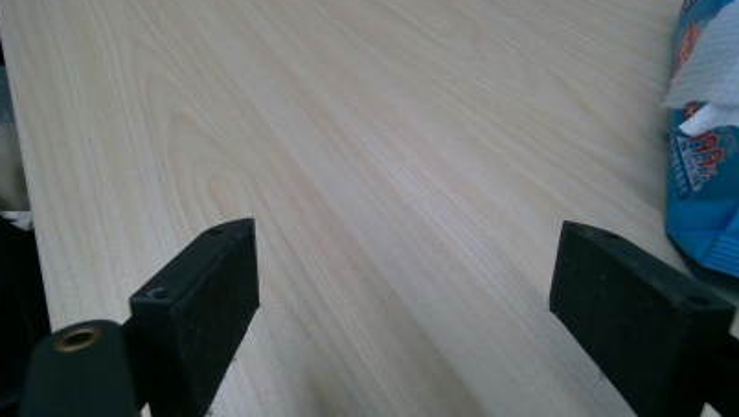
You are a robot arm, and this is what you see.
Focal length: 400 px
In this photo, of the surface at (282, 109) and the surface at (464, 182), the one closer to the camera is the surface at (464, 182).
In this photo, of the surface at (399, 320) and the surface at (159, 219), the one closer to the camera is the surface at (399, 320).
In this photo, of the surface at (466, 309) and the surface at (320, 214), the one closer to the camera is the surface at (466, 309).
